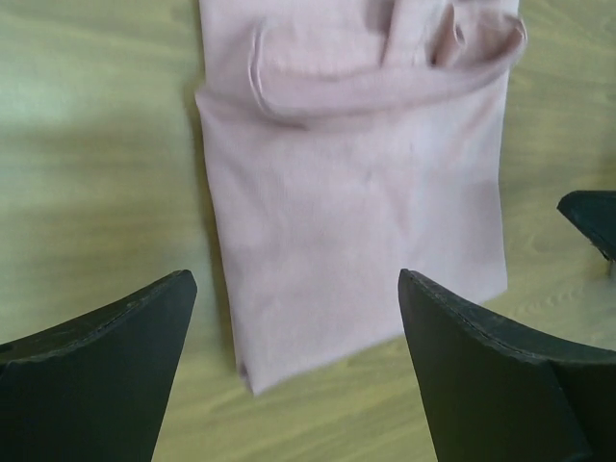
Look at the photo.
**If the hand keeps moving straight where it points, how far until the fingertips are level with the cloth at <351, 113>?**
10.0 cm more.

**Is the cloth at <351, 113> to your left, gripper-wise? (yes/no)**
No.

